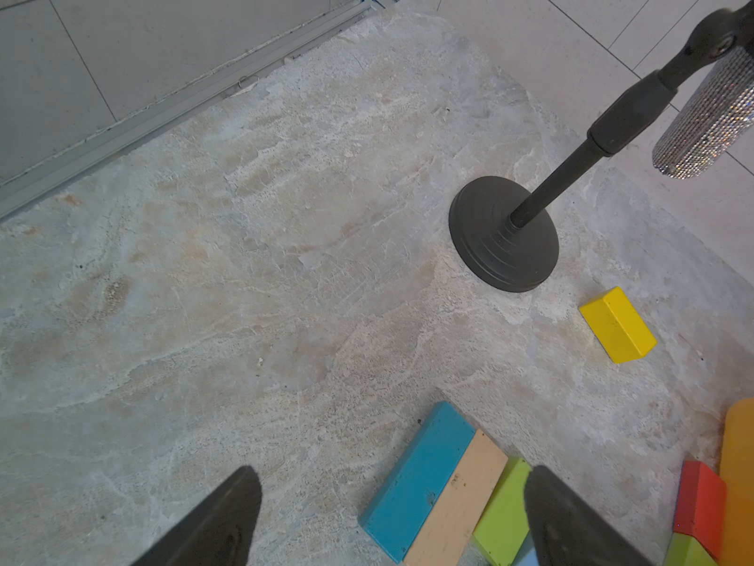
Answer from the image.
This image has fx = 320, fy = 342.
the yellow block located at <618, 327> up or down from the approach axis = down
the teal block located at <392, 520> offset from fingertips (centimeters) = 0 to the left, 10 down, 4 forward
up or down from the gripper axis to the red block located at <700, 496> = down
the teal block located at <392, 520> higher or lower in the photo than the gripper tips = lower
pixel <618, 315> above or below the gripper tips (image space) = above
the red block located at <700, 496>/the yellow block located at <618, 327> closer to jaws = yellow block
